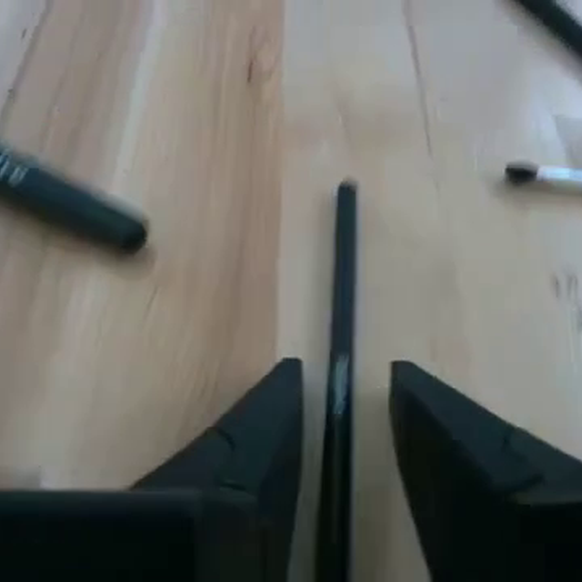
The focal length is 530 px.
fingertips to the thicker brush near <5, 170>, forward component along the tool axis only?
About 1.9 centimetres
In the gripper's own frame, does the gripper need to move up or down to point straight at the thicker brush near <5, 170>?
Up
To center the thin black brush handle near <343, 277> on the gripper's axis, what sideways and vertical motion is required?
0.1 centimetres left and 2.1 centimetres up
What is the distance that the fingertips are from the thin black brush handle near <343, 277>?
About 2.3 centimetres
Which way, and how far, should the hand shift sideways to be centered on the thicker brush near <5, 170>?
7.4 centimetres left
